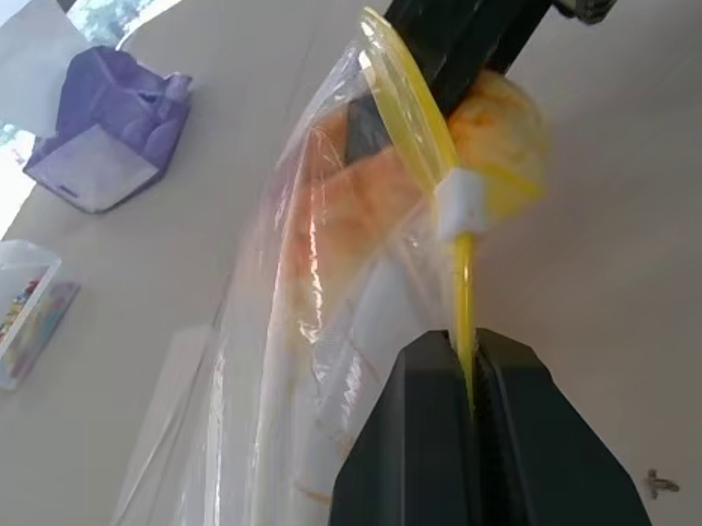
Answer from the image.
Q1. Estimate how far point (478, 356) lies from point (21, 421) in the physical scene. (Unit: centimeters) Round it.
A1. The distance separating point (21, 421) and point (478, 356) is roughly 39 centimeters.

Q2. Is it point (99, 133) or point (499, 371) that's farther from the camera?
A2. Of the two, point (99, 133) and point (499, 371), the farther is point (99, 133).

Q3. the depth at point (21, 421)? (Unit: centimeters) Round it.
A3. The scene depth at point (21, 421) is 38 centimeters.

